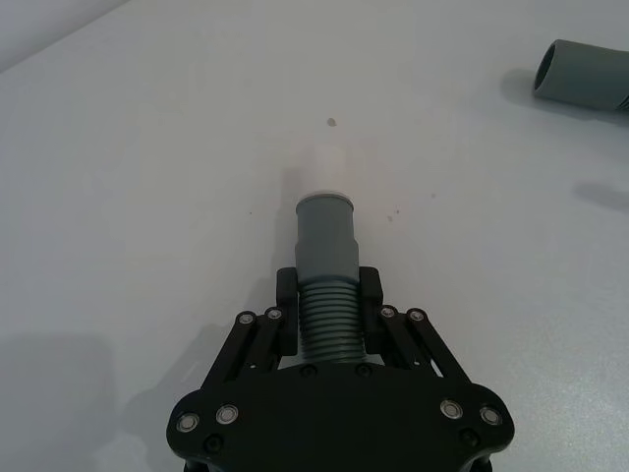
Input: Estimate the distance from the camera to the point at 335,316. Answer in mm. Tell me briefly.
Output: Close to 150 mm.
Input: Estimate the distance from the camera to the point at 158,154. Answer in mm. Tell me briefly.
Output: Close to 208 mm.
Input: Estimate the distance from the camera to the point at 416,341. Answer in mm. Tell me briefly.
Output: Close to 138 mm.
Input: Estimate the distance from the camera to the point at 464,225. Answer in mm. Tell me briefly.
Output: Close to 183 mm.
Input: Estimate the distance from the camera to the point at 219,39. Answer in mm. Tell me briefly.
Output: Close to 246 mm.
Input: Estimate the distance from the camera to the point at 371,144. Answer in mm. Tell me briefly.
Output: Close to 204 mm.
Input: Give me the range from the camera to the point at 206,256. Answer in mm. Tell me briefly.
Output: Around 182 mm.
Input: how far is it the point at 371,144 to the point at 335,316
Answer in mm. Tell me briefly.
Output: Around 99 mm.
